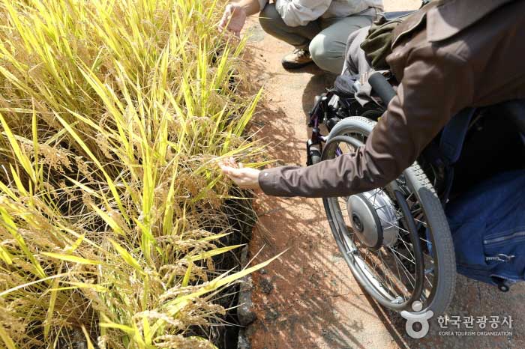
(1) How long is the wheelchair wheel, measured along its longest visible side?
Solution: approx. 1.9ft
